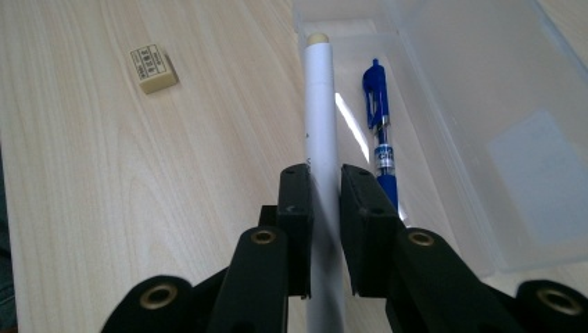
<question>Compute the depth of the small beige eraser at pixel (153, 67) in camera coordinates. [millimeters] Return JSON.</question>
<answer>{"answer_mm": 202}</answer>
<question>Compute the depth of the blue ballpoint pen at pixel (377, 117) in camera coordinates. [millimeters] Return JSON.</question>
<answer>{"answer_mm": 197}</answer>
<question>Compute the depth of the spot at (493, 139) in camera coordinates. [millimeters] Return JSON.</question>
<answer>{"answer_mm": 155}</answer>
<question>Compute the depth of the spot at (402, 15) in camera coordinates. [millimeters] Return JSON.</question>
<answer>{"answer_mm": 218}</answer>
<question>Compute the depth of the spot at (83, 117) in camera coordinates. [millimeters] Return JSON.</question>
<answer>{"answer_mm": 198}</answer>
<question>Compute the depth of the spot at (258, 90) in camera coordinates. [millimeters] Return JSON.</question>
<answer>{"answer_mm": 214}</answer>
